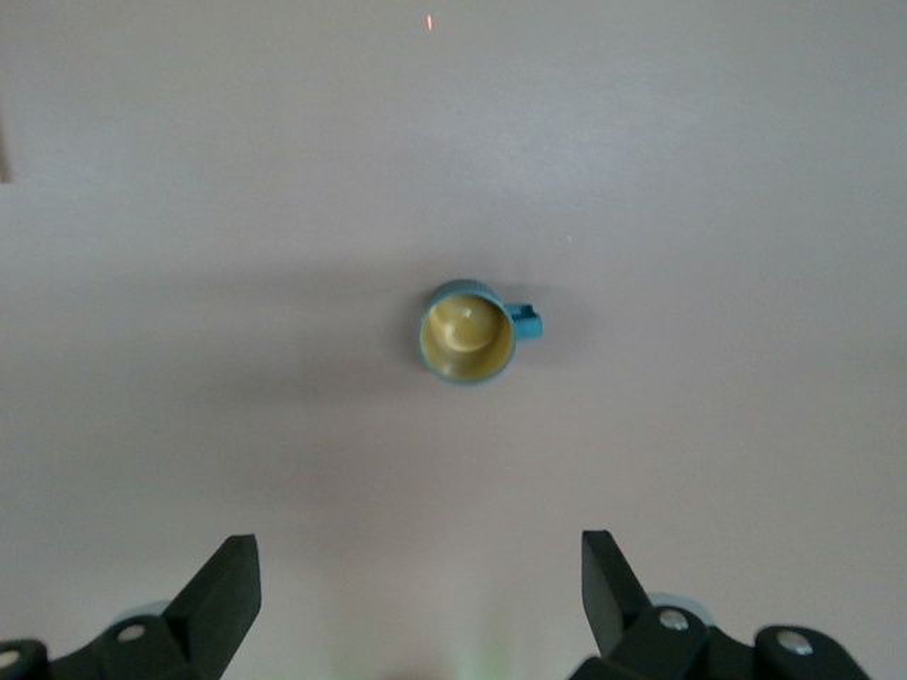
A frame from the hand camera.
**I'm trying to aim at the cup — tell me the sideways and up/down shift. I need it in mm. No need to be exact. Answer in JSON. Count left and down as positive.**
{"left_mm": -28, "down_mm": -26}

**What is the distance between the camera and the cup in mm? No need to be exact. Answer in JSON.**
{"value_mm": 537}

